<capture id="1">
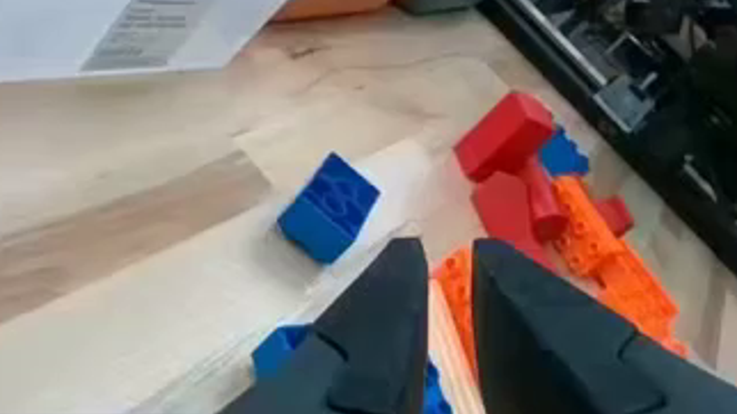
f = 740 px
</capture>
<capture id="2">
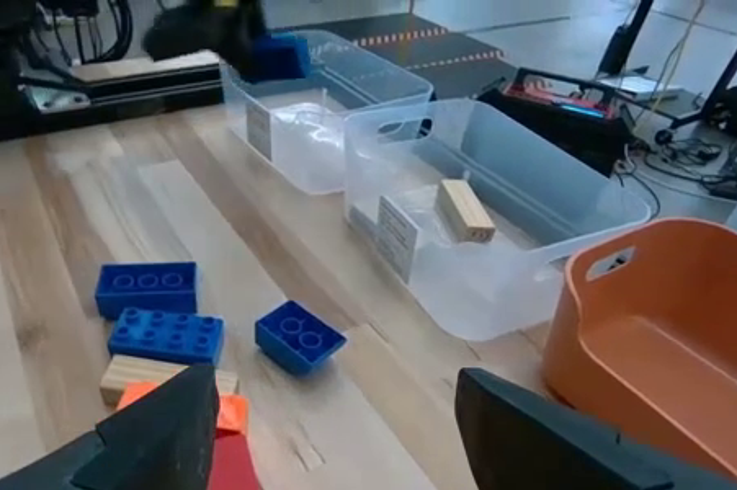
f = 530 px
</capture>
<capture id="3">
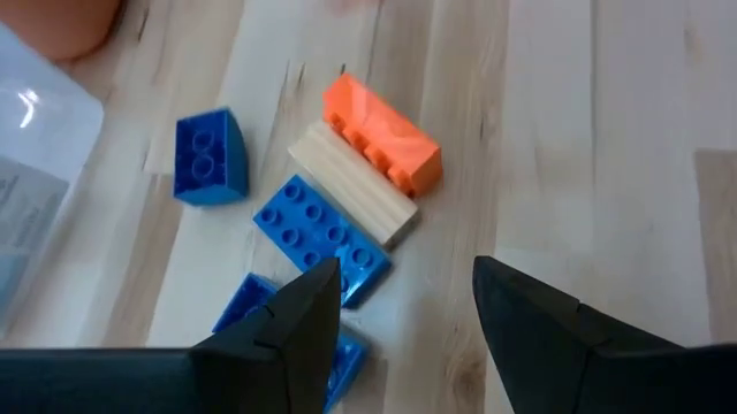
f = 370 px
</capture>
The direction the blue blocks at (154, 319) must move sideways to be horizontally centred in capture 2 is right.
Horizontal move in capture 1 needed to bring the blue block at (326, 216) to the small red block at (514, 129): right.
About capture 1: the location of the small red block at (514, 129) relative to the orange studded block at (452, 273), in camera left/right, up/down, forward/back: 5 cm to the right, 7 cm up and 12 cm forward
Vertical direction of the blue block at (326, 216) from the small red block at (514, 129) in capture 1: down
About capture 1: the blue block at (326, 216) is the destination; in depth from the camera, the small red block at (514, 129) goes closer
